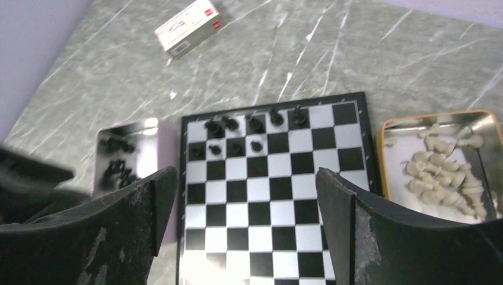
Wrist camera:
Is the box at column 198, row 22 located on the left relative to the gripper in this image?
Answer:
Yes.
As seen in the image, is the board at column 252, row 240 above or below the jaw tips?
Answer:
Below.
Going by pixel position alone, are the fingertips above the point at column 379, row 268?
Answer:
Yes.
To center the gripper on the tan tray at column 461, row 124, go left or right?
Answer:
right
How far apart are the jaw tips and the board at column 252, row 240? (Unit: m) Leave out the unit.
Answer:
0.224
